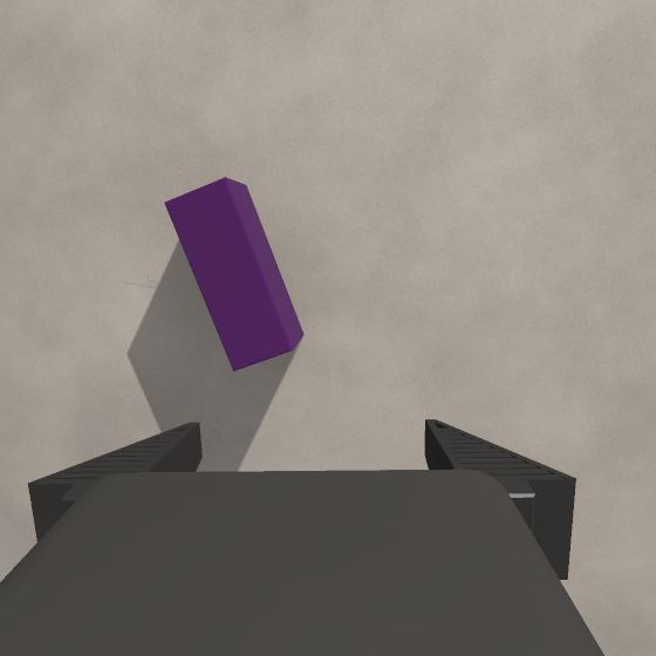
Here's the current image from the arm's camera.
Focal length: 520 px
Q: If I'm looking through this camera, how far away is the block @ (236, 272)? (Unit: mm)
A: 174
Q: For this image, is pixel (68, 253) less than 100 millimeters away from the camera?
A: nope
Q: How far is pixel (492, 350) from where the picture was taken? (Unit: mm)
A: 201
Q: What's the range from the camera to pixel (568, 190)? (Unit: mm)
A: 188
Q: Distance of pixel (73, 274) from camera < 400 millimeters?
A: yep
